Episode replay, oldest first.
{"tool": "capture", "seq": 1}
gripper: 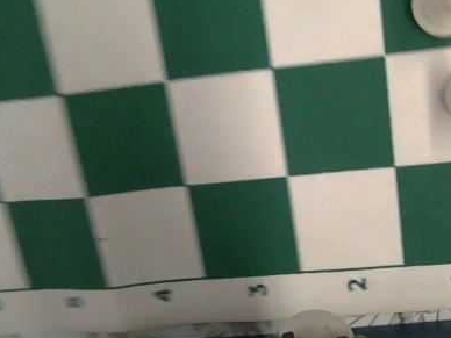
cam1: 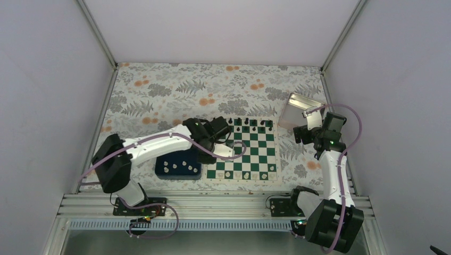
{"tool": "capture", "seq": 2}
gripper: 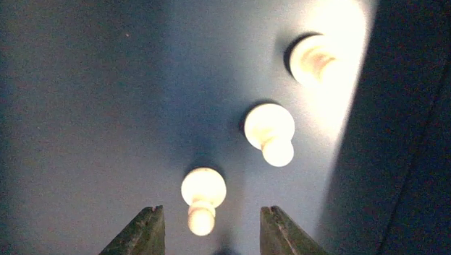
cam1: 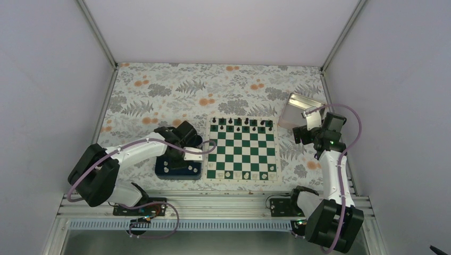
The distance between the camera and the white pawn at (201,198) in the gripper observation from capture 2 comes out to 4.2 in.
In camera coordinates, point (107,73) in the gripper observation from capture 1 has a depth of 7.2 in.
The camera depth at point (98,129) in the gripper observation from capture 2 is 4.2 in.
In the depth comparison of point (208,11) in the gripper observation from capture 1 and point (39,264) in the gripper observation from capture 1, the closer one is point (208,11) in the gripper observation from capture 1.
